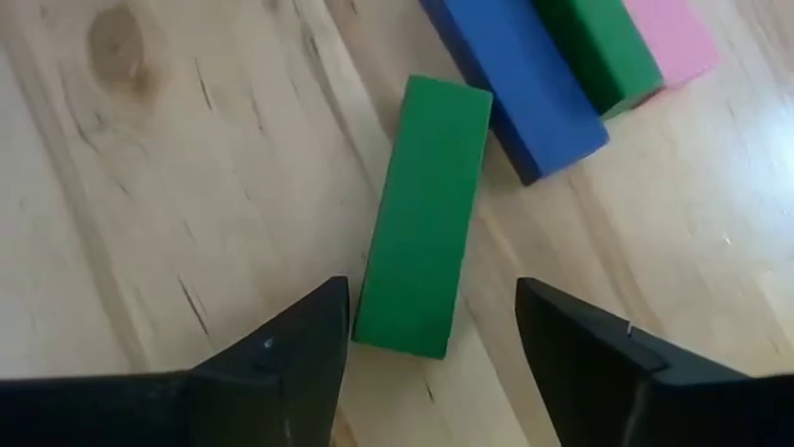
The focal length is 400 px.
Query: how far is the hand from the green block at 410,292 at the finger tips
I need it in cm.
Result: 1.1 cm
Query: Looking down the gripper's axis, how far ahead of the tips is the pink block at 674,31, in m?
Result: 0.033 m
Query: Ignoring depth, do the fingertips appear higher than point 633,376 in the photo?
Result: yes
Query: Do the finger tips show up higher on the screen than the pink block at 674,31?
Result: no
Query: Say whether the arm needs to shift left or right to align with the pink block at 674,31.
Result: right
